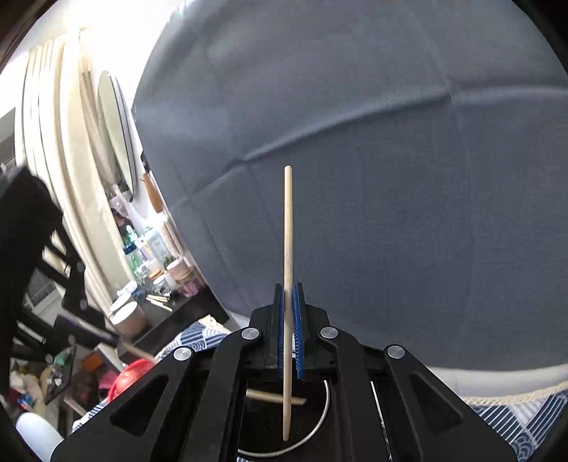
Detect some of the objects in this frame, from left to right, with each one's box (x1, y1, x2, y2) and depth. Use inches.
- clear plastic bottle: [123, 242, 145, 275]; 32.4 in
- clear plastic bottle: [143, 227, 170, 267]; 24.5 in

